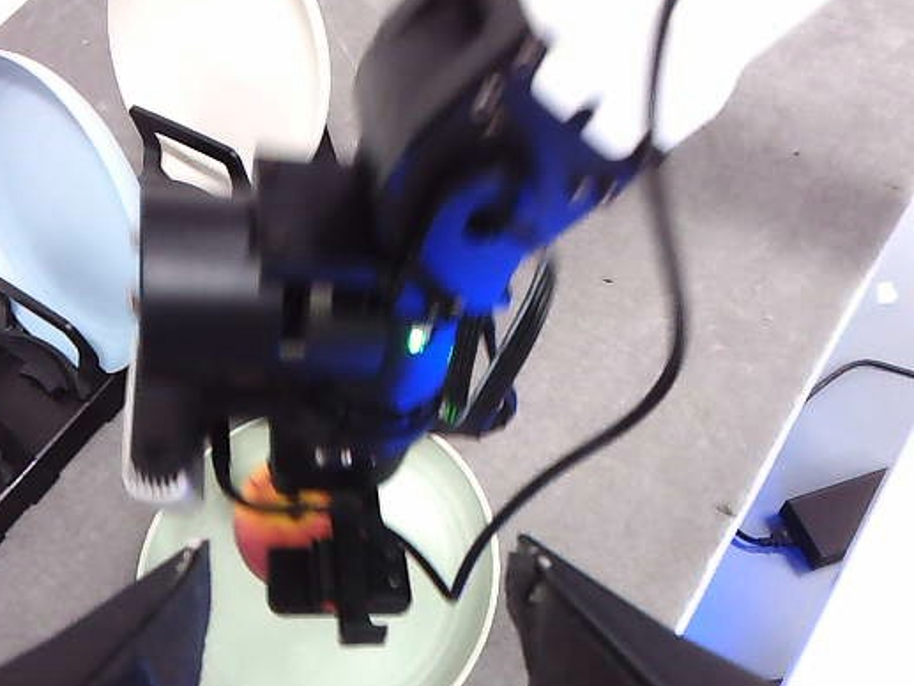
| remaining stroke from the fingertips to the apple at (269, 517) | 19.7cm. |
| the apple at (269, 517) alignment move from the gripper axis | 4.0cm left, 9.8cm down. |
